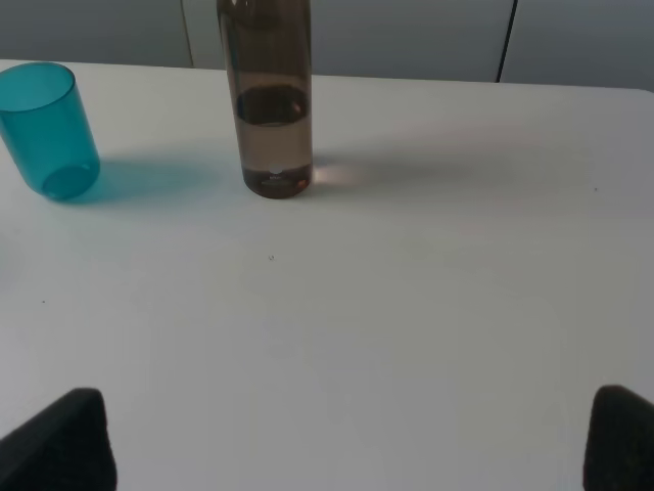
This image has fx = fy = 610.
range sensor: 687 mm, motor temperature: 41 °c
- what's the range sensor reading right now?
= 687 mm
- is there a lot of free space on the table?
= yes, most of the tabletop is clear.
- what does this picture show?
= a white tabletop with a teal see-through cup and a brownish see-through bottle on it, with dark gripper fingers at the bottom corners.
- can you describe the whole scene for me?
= a mostly empty white table has a teal translucent cup at the far left and a tall brown translucent bottle with some liquid in it nearby. grey panels stand behind the table. two dark gripper fingers poke in from the lower left and lower right corners.
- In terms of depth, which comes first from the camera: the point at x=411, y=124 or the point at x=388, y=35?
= point at x=411, y=124
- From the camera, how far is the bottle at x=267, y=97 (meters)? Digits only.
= 0.459
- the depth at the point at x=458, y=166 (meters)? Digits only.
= 0.562
